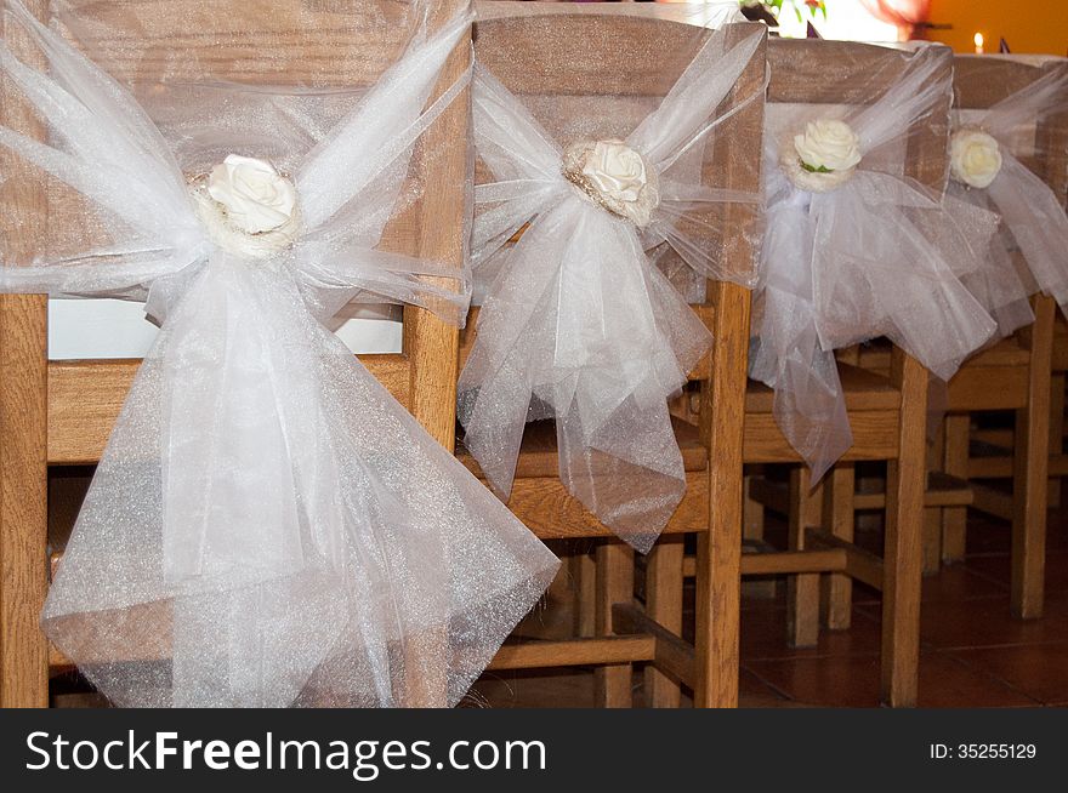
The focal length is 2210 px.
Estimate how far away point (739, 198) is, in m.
2.516
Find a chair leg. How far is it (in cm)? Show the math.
Pixel: (722, 507)
Edges: (715, 707), (733, 285)
Span in the image = sqrt((733 - 715)^2 + (707 - 285)^2) = 422 px
Physical span: about 48.9 cm
Depth = focal length * physical span / span in the image = 2210 * 48.9 / 422 = 256.1 cm
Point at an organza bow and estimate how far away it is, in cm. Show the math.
Pixel: (594, 295)
Edges: (572, 491), (714, 33)
Span in the image = sqrt((714 - 572)^2 + (491 - 33)^2) = 480 px
Physical span: about 53.3 cm
Depth = focal length * physical span / span in the image = 2210 * 53.3 / 480 = 245.4 cm
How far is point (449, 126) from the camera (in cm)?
218.5
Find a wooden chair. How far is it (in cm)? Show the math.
Pixel: (865, 408)
Edges: (851, 44), (880, 694)
Span in the image = sqrt((880 - 851)^2 + (694 - 44)^2) = 651 px
Physical span: about 86.8 cm
Depth = focal length * physical span / span in the image = 2210 * 86.8 / 651 = 294.7 cm
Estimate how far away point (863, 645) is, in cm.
330.6
